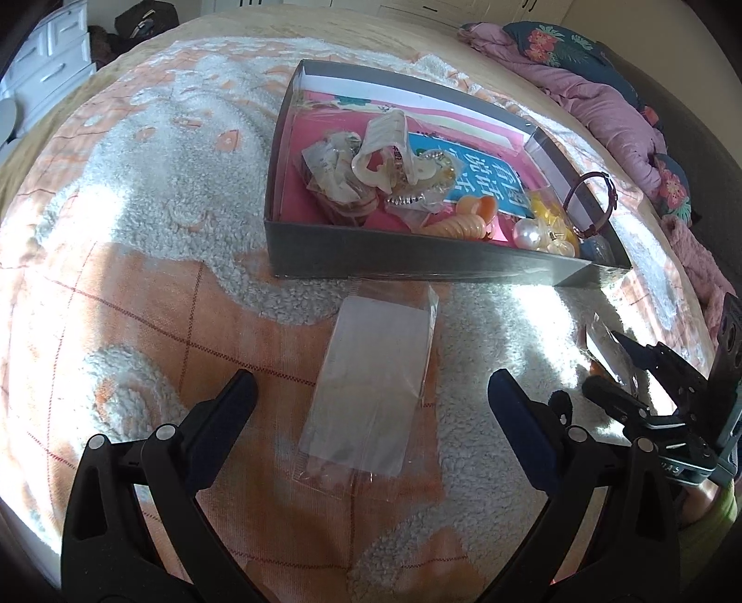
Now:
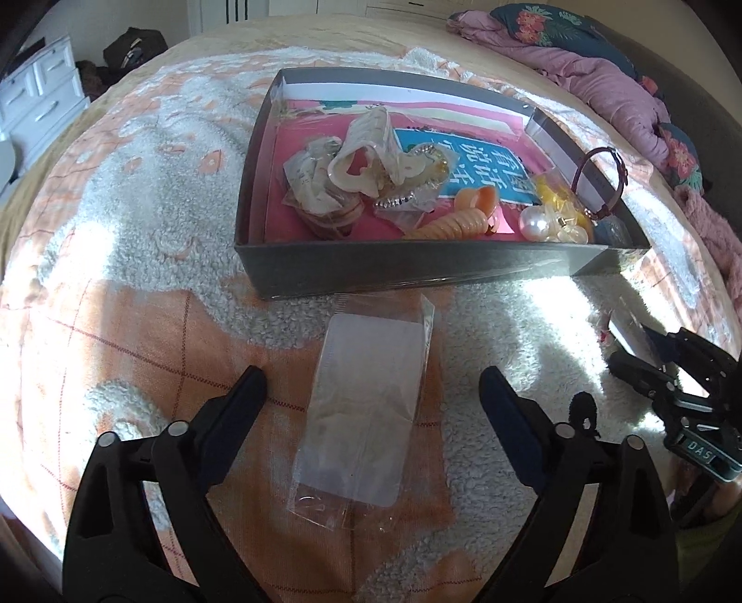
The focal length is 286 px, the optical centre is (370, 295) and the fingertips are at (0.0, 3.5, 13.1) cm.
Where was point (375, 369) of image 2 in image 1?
[385, 350]
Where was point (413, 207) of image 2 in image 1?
[422, 207]
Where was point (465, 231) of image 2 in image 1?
[466, 234]
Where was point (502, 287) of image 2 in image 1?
[494, 289]
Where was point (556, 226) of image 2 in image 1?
[547, 239]
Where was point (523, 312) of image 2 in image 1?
[511, 313]
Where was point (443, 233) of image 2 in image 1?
[447, 233]
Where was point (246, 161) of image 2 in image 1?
[271, 143]
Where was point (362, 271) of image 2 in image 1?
[376, 259]
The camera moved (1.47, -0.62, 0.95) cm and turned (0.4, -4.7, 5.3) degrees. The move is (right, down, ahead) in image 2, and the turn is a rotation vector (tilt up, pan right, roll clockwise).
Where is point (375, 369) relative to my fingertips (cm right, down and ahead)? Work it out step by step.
In image 1: (385, 350)
Lens distortion: small
Without the rotation = (385, 350) rotated by (-0.4, 4.7, -5.3) degrees = (414, 350)
Shift in x = 414 - 375 = 39 px
Pixels from centre = 414 - 370 = 44 px
Depth = (focal length * move right - pixels from centre * move ahead) / shift = (286 * 1.47 - 44 * 0.95) / 39 = (420.42 - 41.8) / 39 = 378.62 / 39 = 9.7 cm
Right of the camera = (x - centre x) * depth / focal length = (375 - 370) * 9.7 / 286 = 0.2 cm
Down from the camera = (y - centre y) * depth / focal length = (369 - 295) * 9.7 / 286 = 2.5 cm
Offset = (right, down, depth) - fingertips = (0.2, 2.5, 9.7) - (0.0, 3.5, 13.1) = (0.2, -1.0, -3.4) cm
Between the fingers? maybe
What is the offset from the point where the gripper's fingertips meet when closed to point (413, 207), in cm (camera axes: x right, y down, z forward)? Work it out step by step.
In image 1: (422, 207)
Lens distortion: small
Without the rotation = (422, 207) rotated by (-0.4, 4.7, -5.3) degrees = (438, 202)
Shift in x = 438 - 413 = 25 px
Pixels from centre = 438 - 370 = 68 px
Depth = (focal length * move right - pixels from centre * move ahead) / shift = (286 * 1.47 - 68 * 0.95) / 25 = (420.42 - 64.6) / 25 = 355.82 / 25 = 14.2 cm
Right of the camera ~ 2.2 cm
Down from the camera ~ -4.6 cm
Offset = (right, down, depth) - fingertips = (2.2, -4.6, 14.2) - (0.0, 3.5, 13.1) = (2.2, -8.1, 1.1) cm
Between the fingers? no
